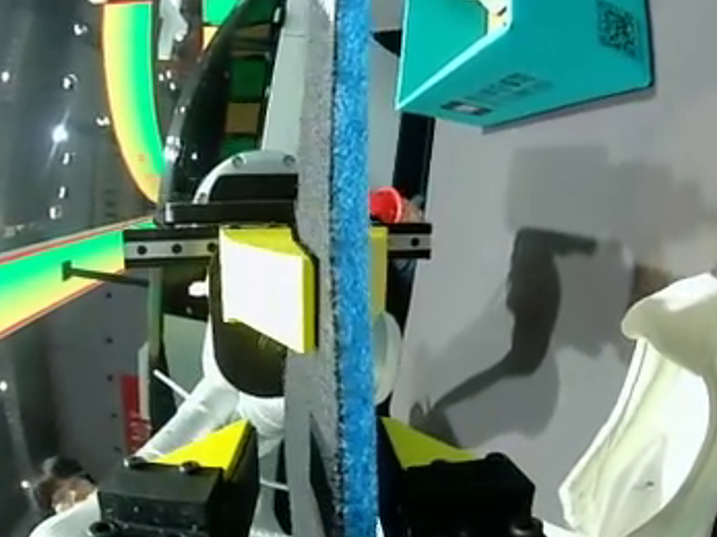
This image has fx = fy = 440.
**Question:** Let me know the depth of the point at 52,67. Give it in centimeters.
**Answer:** Depth: 476.7 centimeters.

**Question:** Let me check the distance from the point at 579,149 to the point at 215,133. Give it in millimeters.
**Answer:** Around 2531 millimeters.

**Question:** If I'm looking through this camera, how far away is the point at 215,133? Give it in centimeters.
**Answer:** Looks like 254.6 centimeters.

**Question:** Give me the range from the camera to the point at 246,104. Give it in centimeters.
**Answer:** Maybe 248.7 centimeters.

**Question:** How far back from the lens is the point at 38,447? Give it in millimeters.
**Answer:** Maybe 5126 millimeters.

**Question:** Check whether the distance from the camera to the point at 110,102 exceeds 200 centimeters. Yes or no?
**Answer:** Yes.

